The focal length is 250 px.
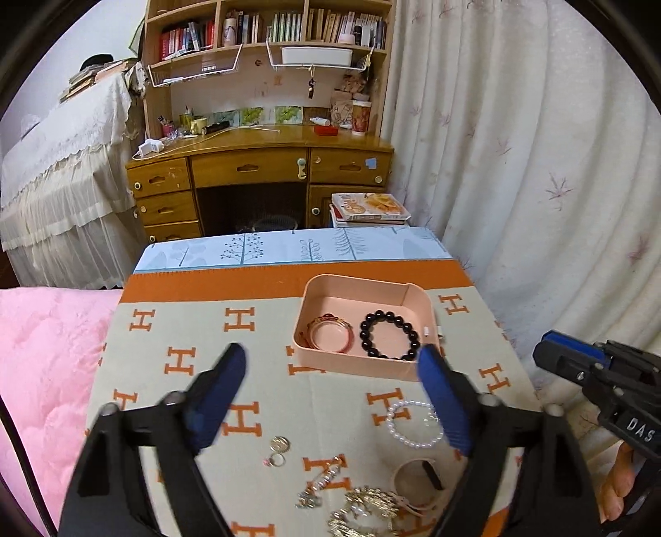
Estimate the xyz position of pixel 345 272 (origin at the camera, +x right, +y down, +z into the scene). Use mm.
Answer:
(27, -14, 442)

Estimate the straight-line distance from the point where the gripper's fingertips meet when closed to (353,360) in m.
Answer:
0.161

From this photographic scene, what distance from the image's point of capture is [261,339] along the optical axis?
0.332m

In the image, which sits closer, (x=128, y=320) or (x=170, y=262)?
(x=128, y=320)

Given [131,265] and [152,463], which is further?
[131,265]

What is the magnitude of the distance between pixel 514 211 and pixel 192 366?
0.607 m

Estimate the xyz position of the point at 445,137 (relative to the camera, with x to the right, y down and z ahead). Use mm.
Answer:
(379, -467, 673)

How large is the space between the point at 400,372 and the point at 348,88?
4.513 ft

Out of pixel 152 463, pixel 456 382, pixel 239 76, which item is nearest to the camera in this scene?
pixel 456 382

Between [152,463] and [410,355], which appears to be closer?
[152,463]

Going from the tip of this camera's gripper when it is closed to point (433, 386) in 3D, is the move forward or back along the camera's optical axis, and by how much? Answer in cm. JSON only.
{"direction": "back", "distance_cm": 3.8}

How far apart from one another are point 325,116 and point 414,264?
1197mm

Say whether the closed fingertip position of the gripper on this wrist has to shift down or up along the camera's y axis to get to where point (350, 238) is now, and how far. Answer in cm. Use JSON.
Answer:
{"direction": "up", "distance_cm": 12.1}

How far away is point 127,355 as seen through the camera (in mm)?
277

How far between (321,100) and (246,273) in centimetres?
124.3

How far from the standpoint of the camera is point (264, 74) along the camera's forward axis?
1.024 m

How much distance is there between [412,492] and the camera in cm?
19.3

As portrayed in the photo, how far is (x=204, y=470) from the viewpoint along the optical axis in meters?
0.194

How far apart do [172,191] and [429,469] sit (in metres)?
1.217

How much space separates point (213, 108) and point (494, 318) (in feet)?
5.211

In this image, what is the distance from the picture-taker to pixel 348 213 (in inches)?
31.20

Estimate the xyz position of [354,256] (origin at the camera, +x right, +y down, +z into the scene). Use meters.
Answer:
(0.048, -0.045, 0.478)

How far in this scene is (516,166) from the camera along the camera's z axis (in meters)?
0.405

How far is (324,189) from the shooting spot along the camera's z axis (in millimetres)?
1021

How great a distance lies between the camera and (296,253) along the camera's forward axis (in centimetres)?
47.1

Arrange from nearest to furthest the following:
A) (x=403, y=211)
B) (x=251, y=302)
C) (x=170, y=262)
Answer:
(x=251, y=302) < (x=170, y=262) < (x=403, y=211)

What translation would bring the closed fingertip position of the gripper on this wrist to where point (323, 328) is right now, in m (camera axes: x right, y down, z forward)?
(-0.008, 0.032, 0.220)
